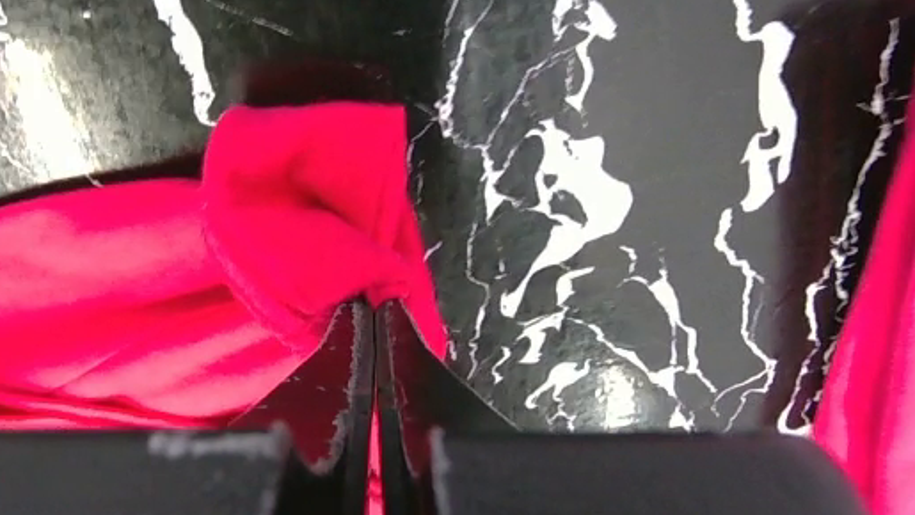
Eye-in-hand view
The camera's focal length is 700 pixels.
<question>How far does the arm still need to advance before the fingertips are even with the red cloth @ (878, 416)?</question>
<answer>About 0.7 centimetres.</answer>
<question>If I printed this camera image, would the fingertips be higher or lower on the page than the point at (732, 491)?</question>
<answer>In the camera image, the fingertips appear higher than the point at (732, 491).</answer>
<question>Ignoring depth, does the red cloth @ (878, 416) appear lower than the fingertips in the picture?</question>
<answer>Yes.</answer>
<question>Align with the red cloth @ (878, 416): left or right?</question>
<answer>For the red cloth @ (878, 416), it's right.</answer>
